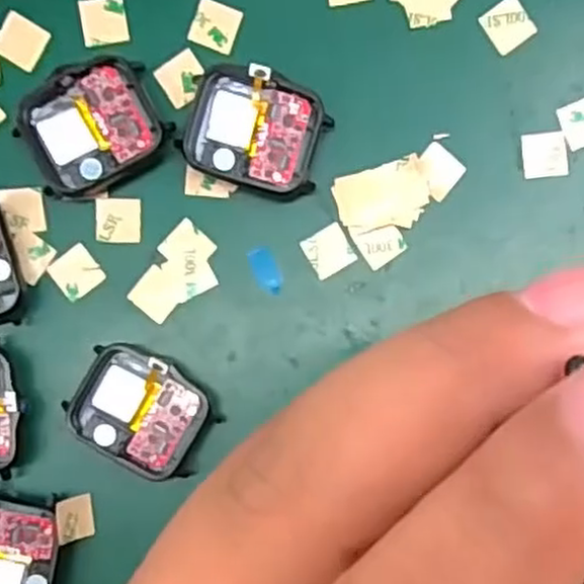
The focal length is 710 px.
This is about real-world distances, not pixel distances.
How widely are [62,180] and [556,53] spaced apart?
0.583 ft

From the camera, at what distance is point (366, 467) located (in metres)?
0.084

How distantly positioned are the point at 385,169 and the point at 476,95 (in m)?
0.042

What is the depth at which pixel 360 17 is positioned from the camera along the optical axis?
265mm

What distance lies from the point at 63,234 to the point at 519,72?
171mm

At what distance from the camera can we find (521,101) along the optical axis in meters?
0.260

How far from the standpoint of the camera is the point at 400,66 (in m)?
0.262

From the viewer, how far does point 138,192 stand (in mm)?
265

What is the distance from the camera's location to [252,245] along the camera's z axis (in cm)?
26.1

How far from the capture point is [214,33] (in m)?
0.269

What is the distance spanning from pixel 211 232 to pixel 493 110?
0.357 feet

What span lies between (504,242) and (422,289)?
0.112 feet

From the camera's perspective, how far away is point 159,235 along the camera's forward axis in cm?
26.2

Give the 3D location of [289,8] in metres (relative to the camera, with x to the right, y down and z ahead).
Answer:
(0.001, -0.095, 0.267)

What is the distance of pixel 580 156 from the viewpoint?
25.7cm

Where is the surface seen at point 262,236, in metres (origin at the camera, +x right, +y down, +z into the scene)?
(-0.009, -0.018, 0.261)

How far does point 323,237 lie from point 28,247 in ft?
0.338

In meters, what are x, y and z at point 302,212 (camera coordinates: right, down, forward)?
(0.005, -0.026, 0.261)
